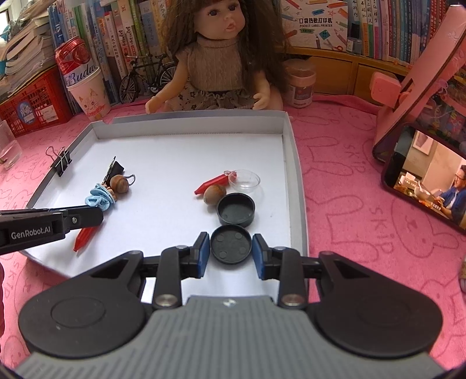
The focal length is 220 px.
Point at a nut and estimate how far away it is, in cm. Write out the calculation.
Position in the image: (215, 193)
Opposite edges: (205, 203), (222, 185)
Size in pixels = √((222 - 205)² + (203 - 185)²) = 25 px
Actual size ≈ 2.3 cm
Depth = focal length · actual size / size in pixels = 220 · 2.3 / 25 = 20.2 cm
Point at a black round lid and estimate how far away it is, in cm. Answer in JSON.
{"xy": [231, 246], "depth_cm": 17.1}
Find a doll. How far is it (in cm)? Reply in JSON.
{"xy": [221, 67], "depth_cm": 27.3}
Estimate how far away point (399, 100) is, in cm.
19.1
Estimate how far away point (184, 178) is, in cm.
23.2
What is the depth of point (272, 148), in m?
0.25
